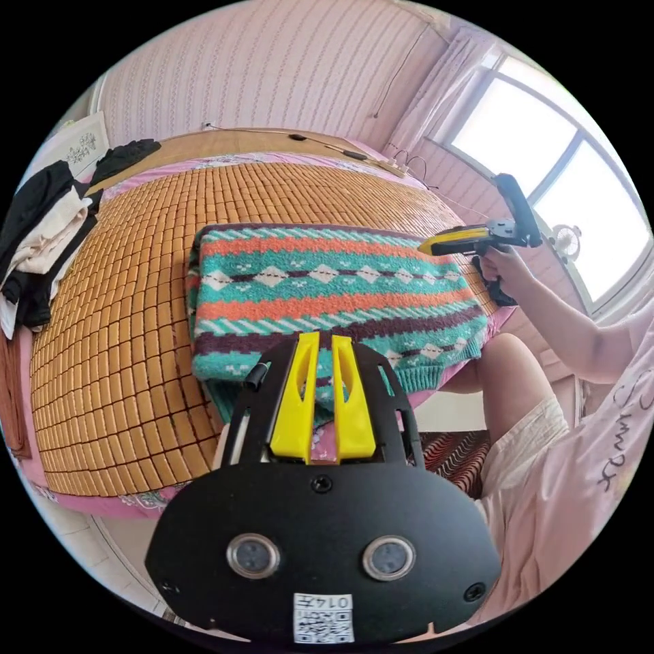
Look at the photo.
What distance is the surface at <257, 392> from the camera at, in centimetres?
The z-distance from the camera to the surface at <257, 392> is 8.0 cm.
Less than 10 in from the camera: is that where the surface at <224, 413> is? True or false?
true
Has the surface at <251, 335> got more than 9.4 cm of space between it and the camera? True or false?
true
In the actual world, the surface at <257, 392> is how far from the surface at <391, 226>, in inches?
A straight line from the surface at <257, 392> to the surface at <391, 226> would be 24.8 in long.
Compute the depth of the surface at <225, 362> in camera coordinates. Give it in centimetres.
The surface at <225, 362> is at a depth of 20.2 cm.
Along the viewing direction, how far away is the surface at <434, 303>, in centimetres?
The depth of the surface at <434, 303> is 35.3 cm.
